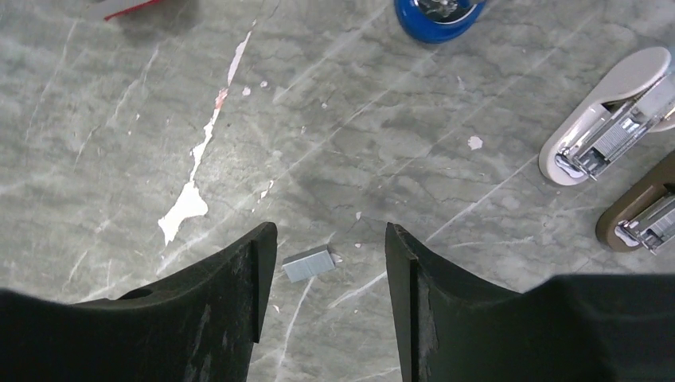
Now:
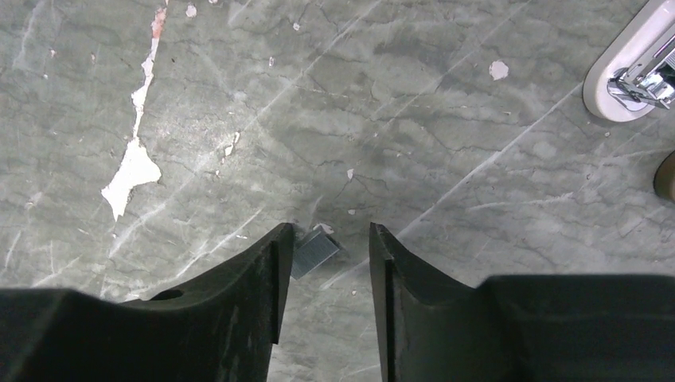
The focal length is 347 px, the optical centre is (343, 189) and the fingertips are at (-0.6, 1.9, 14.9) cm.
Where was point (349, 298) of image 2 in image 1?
[351, 316]
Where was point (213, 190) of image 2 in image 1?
[248, 224]
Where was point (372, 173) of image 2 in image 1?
[375, 215]
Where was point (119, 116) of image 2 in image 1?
[180, 164]
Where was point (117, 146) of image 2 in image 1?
[176, 187]
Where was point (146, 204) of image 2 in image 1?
[192, 232]
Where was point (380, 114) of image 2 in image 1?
[383, 171]
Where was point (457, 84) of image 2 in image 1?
[443, 152]
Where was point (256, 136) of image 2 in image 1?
[287, 184]
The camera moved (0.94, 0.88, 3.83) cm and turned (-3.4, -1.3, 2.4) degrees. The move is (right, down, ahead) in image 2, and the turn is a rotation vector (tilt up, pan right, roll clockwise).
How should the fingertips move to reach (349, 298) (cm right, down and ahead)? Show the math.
Match in image 1: (351, 316)
Lens distortion: small
Corrected for the turn = (351, 316) rotated by (3.4, 1.3, -2.4) degrees = (363, 293)
Shift in x = 363 - 349 = 14 px
Pixels from centre = 363 - 343 = 20 px
Depth = (focal length * move right - pixels from centre * move ahead) / shift = (347 * 0.94 - 20 * 3.83) / 14 = (326.18 - 76.6) / 14 = 249.58 / 14 = 17.8 cm
Right of the camera = (x - centre x) * depth / focal length = (349 - 343) * 17.8 / 347 = 0.3 cm
Down from the camera = (y - centre y) * depth / focal length = (298 - 189) * 17.8 / 347 = 5.6 cm
From the fingertips = (right, down, depth) - fingertips = (0.3, 5.6, 17.8) - (-0.6, 1.9, 14.9) = (0.9, 3.7, 2.9) cm
If I closed now, would that point be between the fingertips? no
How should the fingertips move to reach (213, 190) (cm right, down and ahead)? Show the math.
Match in image 1: (248, 224)
Lens distortion: small
Corrected for the turn = (248, 224) rotated by (3.4, 1.3, -2.4) degrees = (258, 207)
Shift in x = 258 - 213 = 45 px
Pixels from centre = 258 - 343 = -85 px
Depth = (focal length * move right - pixels from centre * move ahead) / shift = (347 * 0.94 - (-85) * 3.83) / 45 = (326.18 - (-325.55)) / 45 = 651.73 / 45 = 14.5 cm
Right of the camera = (x - centre x) * depth / focal length = (213 - 343) * 14.5 / 347 = -5.4 cm
Down from the camera = (y - centre y) * depth / focal length = (190 - 189) * 14.5 / 347 = 0.0 cm
From the fingertips = (right, down, depth) - fingertips = (-5.4, 0.0, 14.5) - (-0.6, 1.9, 14.9) = (-4.8, -1.9, -0.4) cm
If I closed now, would that point be between the fingertips? maybe
